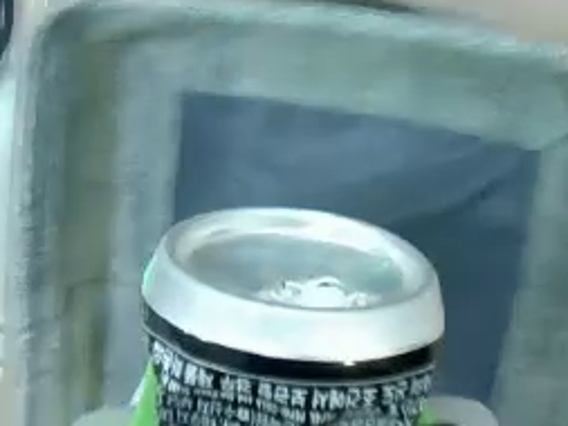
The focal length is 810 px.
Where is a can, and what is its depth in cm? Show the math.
Pixel: (292, 321)
Edges: (158, 413), (418, 413)
Span in the image = 418 − 158 = 260 px
True span ≈ 3.8 cm
Distance from the camera = focal length × true span ÷ span in the image = 810 × 3.8 ÷ 260 = 11.8 cm
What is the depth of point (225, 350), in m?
0.109
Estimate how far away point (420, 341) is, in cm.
11.2
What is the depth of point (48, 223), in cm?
31.7
